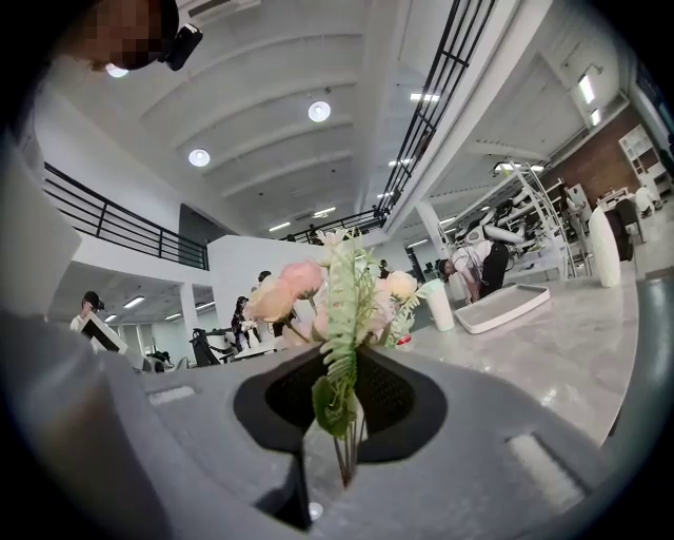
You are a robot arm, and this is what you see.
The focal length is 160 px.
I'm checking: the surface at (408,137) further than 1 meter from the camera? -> yes
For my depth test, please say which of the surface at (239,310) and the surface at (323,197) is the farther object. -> The surface at (323,197), it's more distant.
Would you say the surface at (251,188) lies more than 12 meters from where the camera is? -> no
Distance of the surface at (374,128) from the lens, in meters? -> That's 3.92 meters.
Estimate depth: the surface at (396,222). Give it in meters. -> Roughly 4.77 meters.
